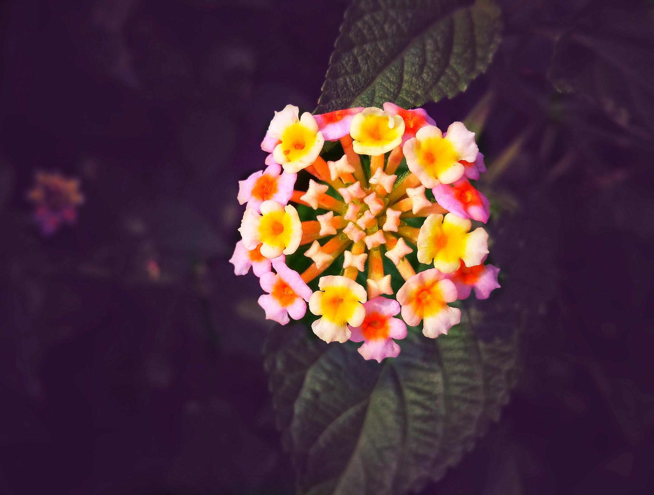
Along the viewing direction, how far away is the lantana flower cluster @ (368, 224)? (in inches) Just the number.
4.3
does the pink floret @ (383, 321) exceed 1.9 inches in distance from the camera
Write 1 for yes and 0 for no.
1
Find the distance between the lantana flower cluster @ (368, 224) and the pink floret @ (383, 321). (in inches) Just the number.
0.5
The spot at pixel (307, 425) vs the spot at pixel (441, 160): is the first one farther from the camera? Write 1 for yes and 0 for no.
1
